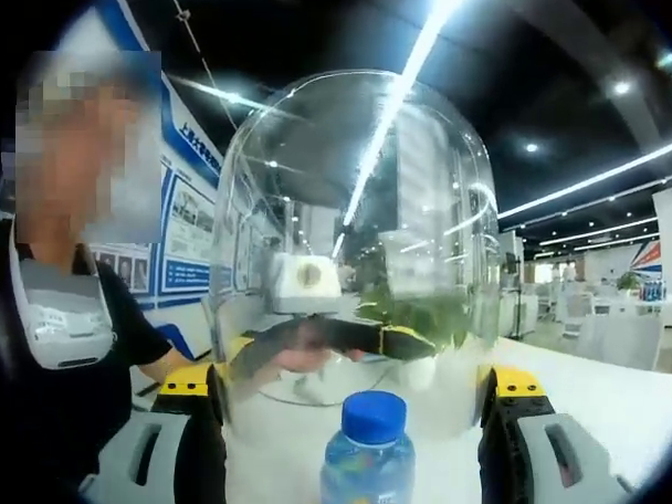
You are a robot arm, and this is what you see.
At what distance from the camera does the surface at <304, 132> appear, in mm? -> The estimated depth of the surface at <304, 132> from the camera is 82 mm.
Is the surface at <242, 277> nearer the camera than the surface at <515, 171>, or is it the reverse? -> Between the surface at <242, 277> and the surface at <515, 171>, the one more in the foreground is the surface at <242, 277>.
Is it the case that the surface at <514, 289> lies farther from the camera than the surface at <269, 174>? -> yes
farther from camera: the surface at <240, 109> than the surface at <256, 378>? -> yes
